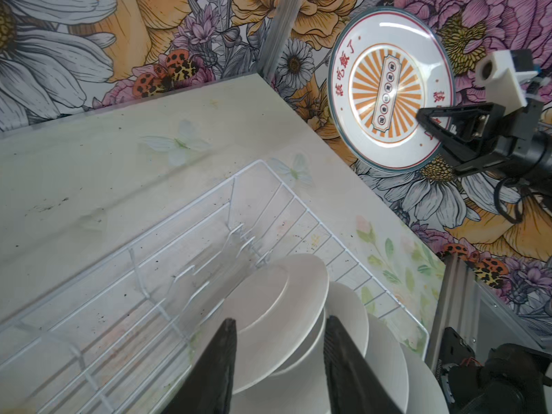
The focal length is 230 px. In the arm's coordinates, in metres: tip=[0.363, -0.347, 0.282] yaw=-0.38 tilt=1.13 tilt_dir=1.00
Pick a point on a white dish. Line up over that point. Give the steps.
White dish: pixel (274, 305)
Going straight down, the gripper lands at: (199, 366)
Gap right in the picture ~ 0.047 m
Gap up in the picture ~ 0.042 m
Picture right, in the arm's axes = (cos(yaw), sin(yaw)) = (cos(-0.38), sin(-0.38)) = (0.929, -0.371)
Picture up, in the arm's axes = (-sin(yaw), cos(yaw)) = (0.371, 0.929)
Move = gap right * picture right + gap up * picture up = 0.047 * (0.929, -0.371) + 0.042 * (0.371, 0.929) = (0.059, 0.022) m
New position = tip + move = (0.363, -0.347) + (0.059, 0.022) = (0.422, -0.325) m
Length of the move = sqrt(0.059**2 + 0.022**2) = 0.063 m
Lined up already (within 0.02 m)? 0.063 >= 0.02, so no
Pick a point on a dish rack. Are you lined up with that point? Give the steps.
Dish rack: pixel (93, 351)
Going straight down, the gripper lands at: (199, 366)
Gap right in the picture ~ -0.118 m
Gap up in the picture ~ 0.013 m
Picture right, in the arm's axes = (cos(yaw), sin(yaw)) = (cos(-0.38), sin(-0.38)) = (0.929, -0.371)
Picture up, in the arm's axes = (-sin(yaw), cos(yaw)) = (0.371, 0.929)
Move = gap right * picture right + gap up * picture up = -0.118 * (0.929, -0.371) + 0.013 * (0.371, 0.929) = (-0.105, 0.056) m
New position = tip + move = (0.363, -0.347) + (-0.105, 0.056) = (0.258, -0.291) m
Length of the move = sqrt((-0.105)**2 + 0.056**2) = 0.119 m
Lined up (within 0.02 m)? 0.119 >= 0.02, so no
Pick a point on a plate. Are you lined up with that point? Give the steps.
Plate: pixel (390, 69)
Going straight down, the gripper lands at: (199, 366)
Gap right in the picture ~ 0.144 m
Gap up in the picture ~ 0.278 m
Picture right, in the arm's axes = (cos(yaw), sin(yaw)) = (cos(-0.38), sin(-0.38)) = (0.929, -0.371)
Picture up, in the arm's axes = (-sin(yaw), cos(yaw)) = (0.371, 0.929)
Move = gap right * picture right + gap up * picture up = 0.144 * (0.929, -0.371) + 0.278 * (0.371, 0.929) = (0.237, 0.205) m
New position = tip + move = (0.363, -0.347) + (0.237, 0.205) = (0.600, -0.142) m
Length of the move = sqrt(0.237**2 + 0.205**2) = 0.313 m
Lined up (within 0.02 m)? 0.313 >= 0.02, so no
